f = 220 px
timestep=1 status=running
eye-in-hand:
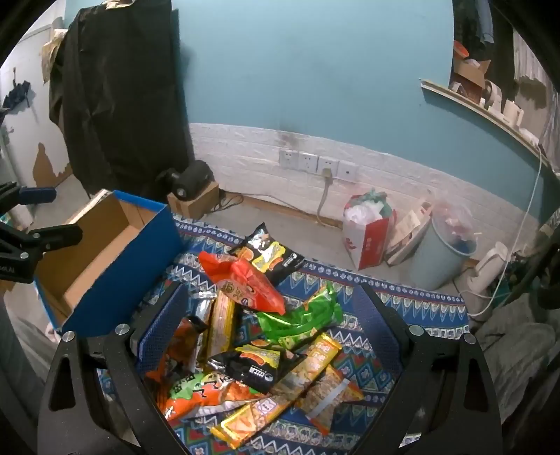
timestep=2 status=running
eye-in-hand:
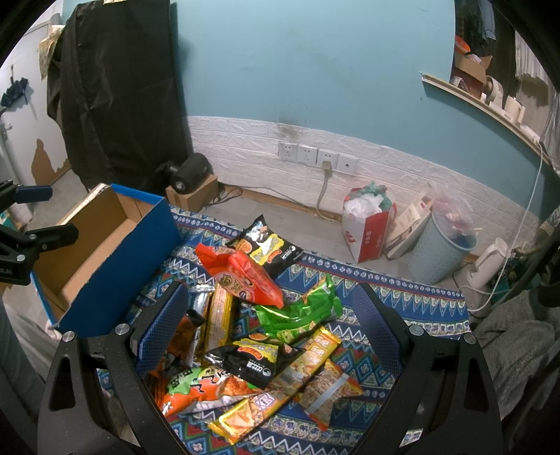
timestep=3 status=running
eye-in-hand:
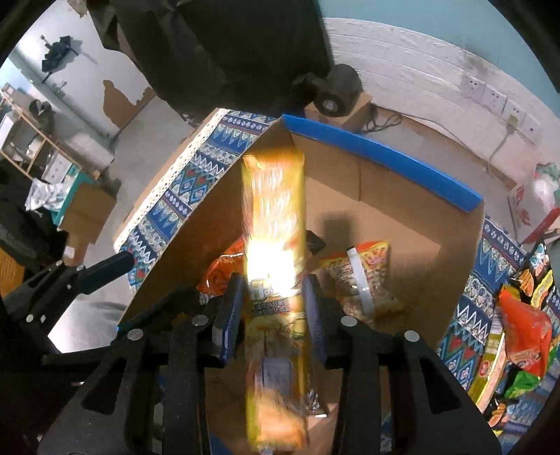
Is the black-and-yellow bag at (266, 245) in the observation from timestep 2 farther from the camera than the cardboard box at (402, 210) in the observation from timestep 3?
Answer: Yes.
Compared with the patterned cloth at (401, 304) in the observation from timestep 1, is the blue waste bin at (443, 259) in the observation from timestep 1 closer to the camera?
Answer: No.
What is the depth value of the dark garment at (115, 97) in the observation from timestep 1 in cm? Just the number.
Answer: 55
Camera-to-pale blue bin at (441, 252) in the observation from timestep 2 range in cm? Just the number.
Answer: 60
